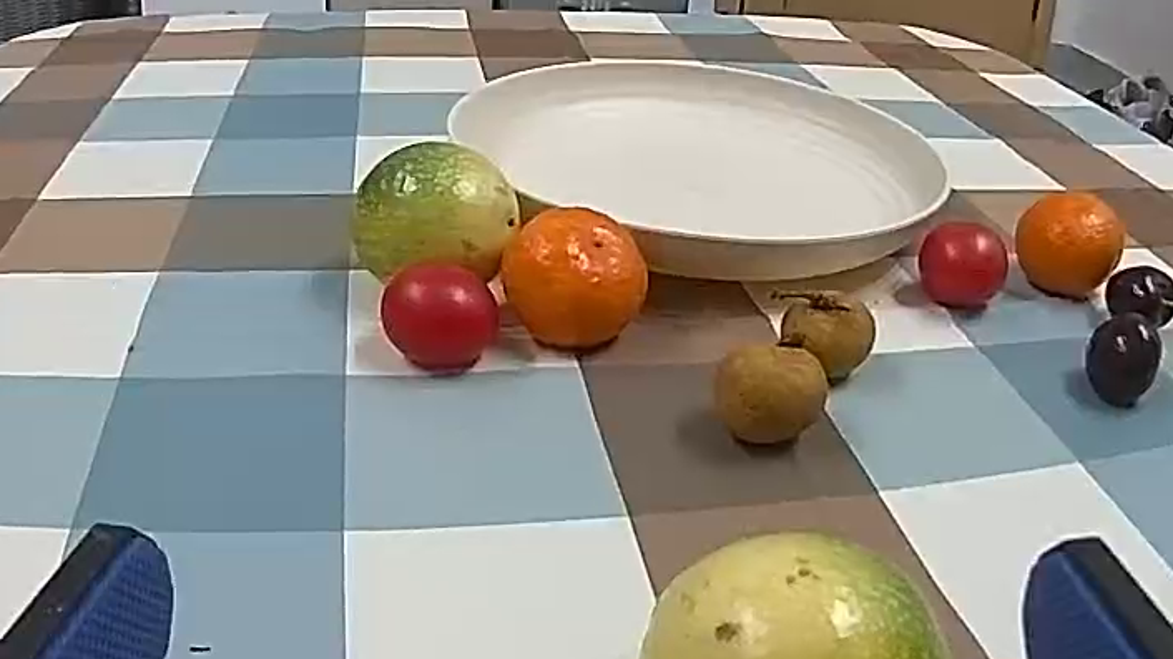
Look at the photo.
Judging by the image, how wide do you think the small brown fruit at (x=765, y=387) is?
a. 1.5 centimeters
b. 10.4 centimeters
c. 5.4 centimeters
d. 2.9 centimeters
d
For this photo, is the large yellow-green fruit at (x=432, y=200) or the big yellow-green fruit at (x=791, y=656) closer to the camera?
a. the big yellow-green fruit
b. the large yellow-green fruit
a
